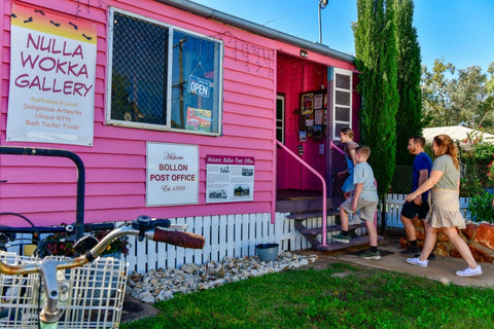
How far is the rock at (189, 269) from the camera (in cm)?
543.0
